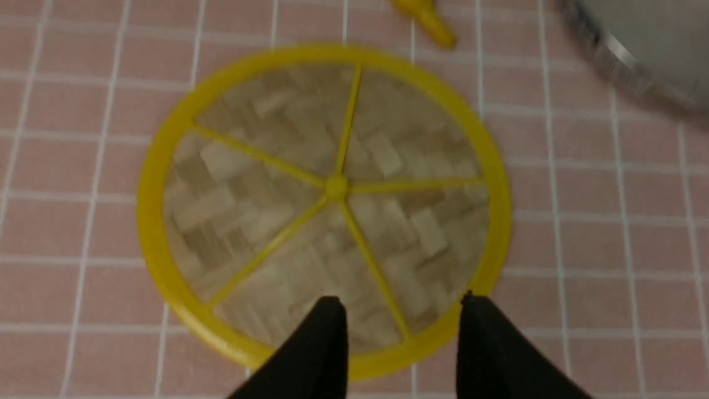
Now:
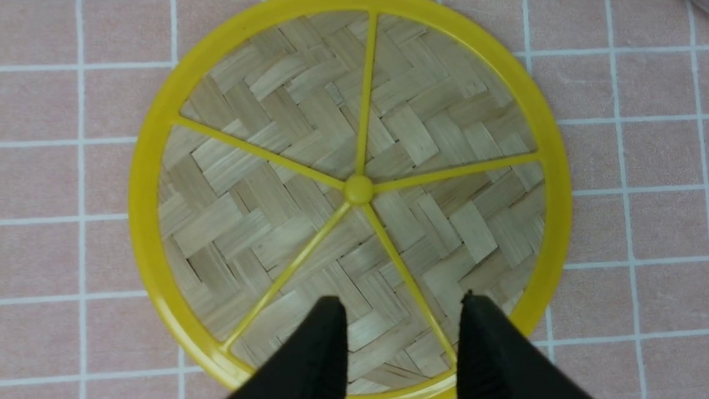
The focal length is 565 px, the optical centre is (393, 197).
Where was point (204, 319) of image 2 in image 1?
[192, 283]
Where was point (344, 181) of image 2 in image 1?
[324, 180]
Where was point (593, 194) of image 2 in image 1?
[531, 218]
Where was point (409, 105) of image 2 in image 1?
[383, 132]
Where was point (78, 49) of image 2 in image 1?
[113, 69]
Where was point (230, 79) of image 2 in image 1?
[238, 100]
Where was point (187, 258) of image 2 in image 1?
[183, 233]
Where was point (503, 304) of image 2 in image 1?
[452, 293]
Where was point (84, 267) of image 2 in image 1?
[90, 241]
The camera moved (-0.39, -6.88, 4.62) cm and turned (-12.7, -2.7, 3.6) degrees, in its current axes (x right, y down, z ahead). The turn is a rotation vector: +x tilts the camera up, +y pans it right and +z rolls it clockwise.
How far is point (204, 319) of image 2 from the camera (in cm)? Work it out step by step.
Match in image 1: (192, 283)
Lens distortion: small
Corrected for the turn = (192, 283) rotated by (12.7, 2.7, -3.6) degrees = (225, 168)
Disparity in y = 168 − 319 = -151 px
Pixels from centre = 168 − 197 = -29 px
Depth = (focal length × move down − pixels from centre × move ahead) ÷ disparity = (565 × (-6.88) − (-29) × 4.62) ÷ (-151) = (-3887.2 − (-133.98)) ÷ (-151) = -3753.22 ÷ (-151) = 24.9 cm
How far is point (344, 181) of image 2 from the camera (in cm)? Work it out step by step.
Match in image 1: (324, 180)
Lens distortion: small
Corrected for the turn = (324, 180) rotated by (12.7, 2.7, -3.6) degrees = (344, 56)
Disparity in y = 56 − 181 = -125 px
Pixels from centre = 56 − 197 = -141 px
Depth = (focal length × move down − pixels from centre × move ahead) ÷ disparity = (565 × (-6.88) − (-141) × 4.62) ÷ (-125) = (-3887.2 − (-651.42)) ÷ (-125) = -3235.78 ÷ (-125) = 25.9 cm
